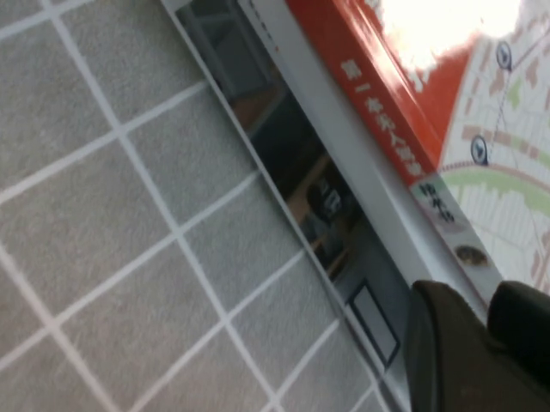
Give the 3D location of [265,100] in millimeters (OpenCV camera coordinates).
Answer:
(-1, -43, 200)

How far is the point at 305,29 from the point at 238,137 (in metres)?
0.047

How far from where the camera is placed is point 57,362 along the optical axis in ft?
0.505

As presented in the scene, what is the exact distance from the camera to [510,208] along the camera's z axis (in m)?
0.205

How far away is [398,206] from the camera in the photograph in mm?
194

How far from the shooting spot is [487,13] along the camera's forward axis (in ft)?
0.636

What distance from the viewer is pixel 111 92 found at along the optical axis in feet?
0.540

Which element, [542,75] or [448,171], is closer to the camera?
[448,171]

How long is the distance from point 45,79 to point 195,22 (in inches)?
2.20

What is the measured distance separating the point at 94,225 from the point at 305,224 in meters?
0.086

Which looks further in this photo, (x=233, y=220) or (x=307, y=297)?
(x=307, y=297)

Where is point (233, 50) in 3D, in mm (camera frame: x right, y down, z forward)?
(-13, -60, 191)

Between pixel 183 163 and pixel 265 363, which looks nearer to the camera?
pixel 183 163

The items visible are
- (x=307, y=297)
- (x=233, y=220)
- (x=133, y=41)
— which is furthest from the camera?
(x=307, y=297)

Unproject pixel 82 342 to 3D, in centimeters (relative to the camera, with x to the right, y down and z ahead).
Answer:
(-5.6, 3.9, 15.9)

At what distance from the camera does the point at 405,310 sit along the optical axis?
0.251m

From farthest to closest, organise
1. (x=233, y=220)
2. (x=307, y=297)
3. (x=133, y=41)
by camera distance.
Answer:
(x=307, y=297), (x=233, y=220), (x=133, y=41)

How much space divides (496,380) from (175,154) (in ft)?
0.426

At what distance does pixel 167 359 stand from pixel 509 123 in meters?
0.155

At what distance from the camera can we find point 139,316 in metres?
0.170

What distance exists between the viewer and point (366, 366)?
0.770 feet

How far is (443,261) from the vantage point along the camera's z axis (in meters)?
0.209

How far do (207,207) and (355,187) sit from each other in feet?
0.196
